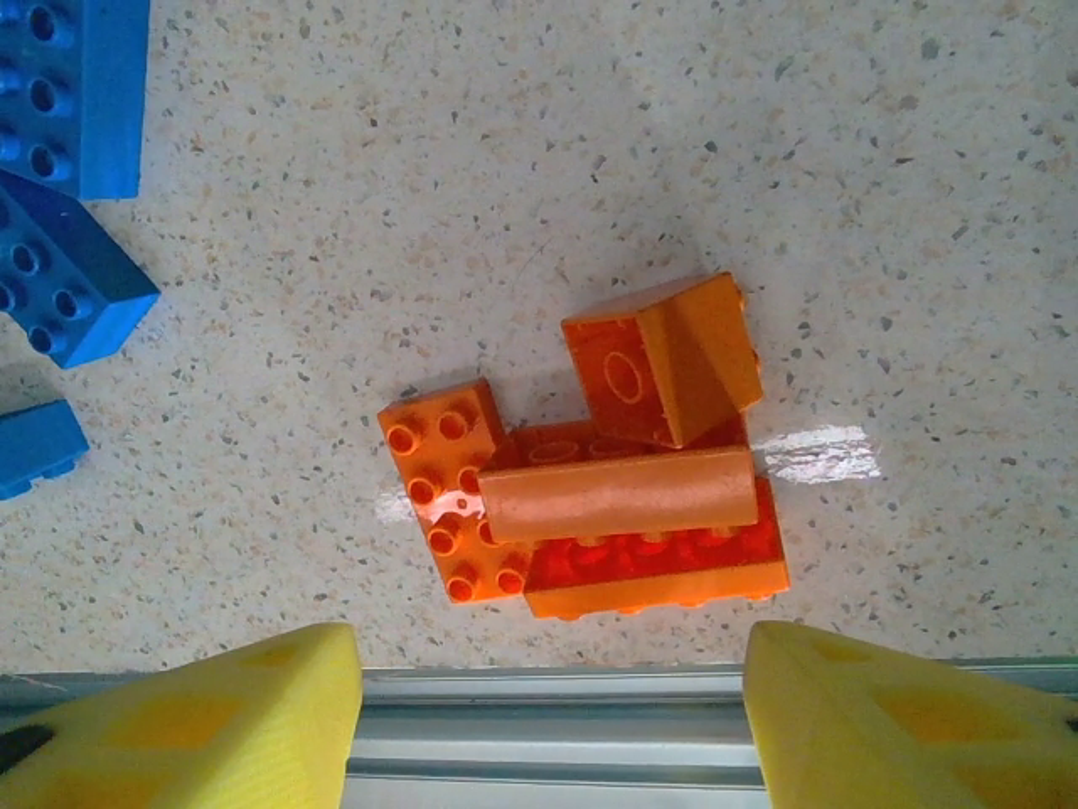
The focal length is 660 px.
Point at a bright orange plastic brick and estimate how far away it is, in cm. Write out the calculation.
Location: (630, 572)
Endpoints: (531, 607), (778, 533)
Size in the image = √((778 − 531)² + (607 − 533)²) = 258 px
Real size ≈ 6.3 cm
Distance = focal length × real size ÷ size in the image = 660 × 6.3 ÷ 258 = 16.1 cm
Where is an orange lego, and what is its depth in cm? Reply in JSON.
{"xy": [667, 366], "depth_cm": 14.0}
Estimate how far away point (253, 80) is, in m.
0.171
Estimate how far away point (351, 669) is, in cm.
9.0
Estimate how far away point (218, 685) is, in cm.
7.1
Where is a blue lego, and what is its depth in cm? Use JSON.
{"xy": [73, 54], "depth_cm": 16.0}
